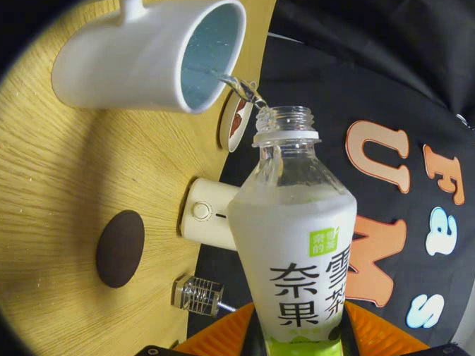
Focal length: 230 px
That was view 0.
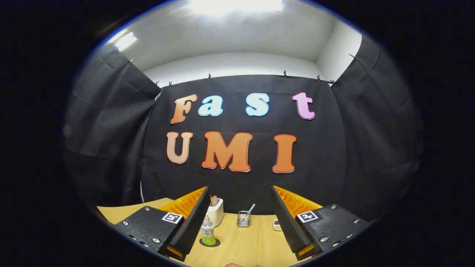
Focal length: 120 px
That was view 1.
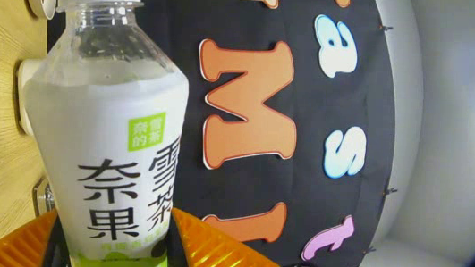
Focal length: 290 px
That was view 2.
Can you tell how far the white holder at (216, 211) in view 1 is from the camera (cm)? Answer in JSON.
{"estimate_cm": 50.6}
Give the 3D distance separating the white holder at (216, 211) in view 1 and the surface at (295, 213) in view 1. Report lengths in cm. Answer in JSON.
{"estimate_cm": 57.7}
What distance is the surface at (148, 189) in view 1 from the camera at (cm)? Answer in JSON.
{"estimate_cm": 83.7}
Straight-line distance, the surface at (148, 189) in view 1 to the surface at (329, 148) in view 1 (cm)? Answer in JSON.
{"estimate_cm": 164.8}
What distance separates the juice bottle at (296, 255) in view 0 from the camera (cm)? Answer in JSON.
{"estimate_cm": 7.8}
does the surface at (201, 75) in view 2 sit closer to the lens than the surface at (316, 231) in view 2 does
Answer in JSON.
{"estimate": true}
